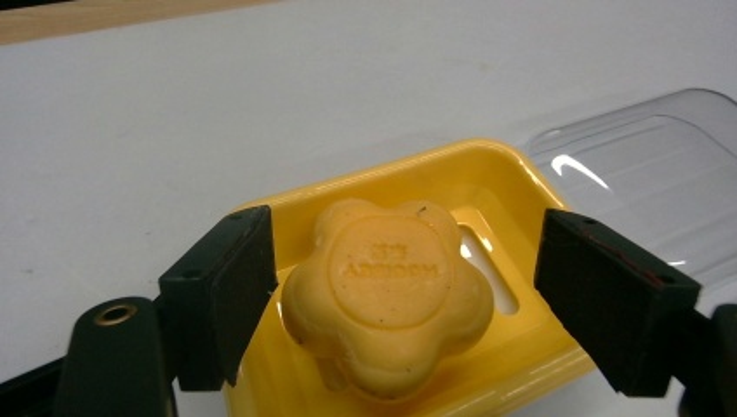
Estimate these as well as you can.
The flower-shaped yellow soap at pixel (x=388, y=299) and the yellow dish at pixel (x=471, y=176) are 8.0cm apart.
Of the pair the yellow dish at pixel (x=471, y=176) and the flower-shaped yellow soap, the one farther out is the yellow dish.
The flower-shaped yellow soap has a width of 5.9cm.
